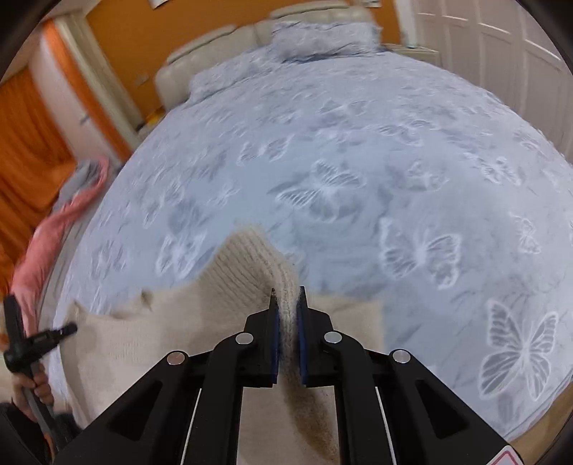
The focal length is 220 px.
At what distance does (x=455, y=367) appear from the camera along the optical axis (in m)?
0.145

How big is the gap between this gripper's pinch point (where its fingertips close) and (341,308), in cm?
10.5

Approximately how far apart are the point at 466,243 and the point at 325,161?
269 mm

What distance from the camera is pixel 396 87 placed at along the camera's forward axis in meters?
0.523

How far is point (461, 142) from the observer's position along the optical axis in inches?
12.13

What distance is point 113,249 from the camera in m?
0.448

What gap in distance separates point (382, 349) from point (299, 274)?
5.13 inches

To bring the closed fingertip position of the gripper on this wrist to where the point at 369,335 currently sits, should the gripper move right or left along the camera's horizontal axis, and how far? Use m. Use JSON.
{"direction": "right", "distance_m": 0.076}

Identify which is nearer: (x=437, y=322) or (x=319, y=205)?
(x=437, y=322)

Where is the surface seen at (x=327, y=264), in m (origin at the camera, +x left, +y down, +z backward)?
(-0.047, 0.028, -0.260)

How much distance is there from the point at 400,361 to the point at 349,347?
19 millimetres

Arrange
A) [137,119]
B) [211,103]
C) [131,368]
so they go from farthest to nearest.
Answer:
[137,119] → [211,103] → [131,368]

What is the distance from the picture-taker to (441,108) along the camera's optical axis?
0.397 metres

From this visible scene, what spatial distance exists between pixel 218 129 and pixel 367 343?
73.5 cm

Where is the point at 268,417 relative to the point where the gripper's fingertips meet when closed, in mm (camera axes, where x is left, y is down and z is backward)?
(19, 125, -25)

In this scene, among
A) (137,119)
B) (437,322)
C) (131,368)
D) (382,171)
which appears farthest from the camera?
(137,119)

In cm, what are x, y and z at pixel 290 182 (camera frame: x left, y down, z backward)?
(-0.5, -9.9, -36.8)

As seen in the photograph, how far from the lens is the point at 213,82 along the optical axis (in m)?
1.115

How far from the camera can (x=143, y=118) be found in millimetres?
1713

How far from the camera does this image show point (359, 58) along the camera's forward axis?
874mm

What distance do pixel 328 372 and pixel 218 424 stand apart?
39 mm

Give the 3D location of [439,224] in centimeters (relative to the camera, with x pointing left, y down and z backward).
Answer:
(-19.8, -2.1, -23.9)

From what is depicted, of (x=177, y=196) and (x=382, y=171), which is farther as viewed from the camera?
(x=177, y=196)

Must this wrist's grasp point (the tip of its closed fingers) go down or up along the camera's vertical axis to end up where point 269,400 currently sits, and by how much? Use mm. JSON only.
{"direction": "down", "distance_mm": 109}

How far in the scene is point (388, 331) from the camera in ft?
0.636

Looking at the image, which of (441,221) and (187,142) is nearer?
(441,221)

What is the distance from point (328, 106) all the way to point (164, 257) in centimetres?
54.8
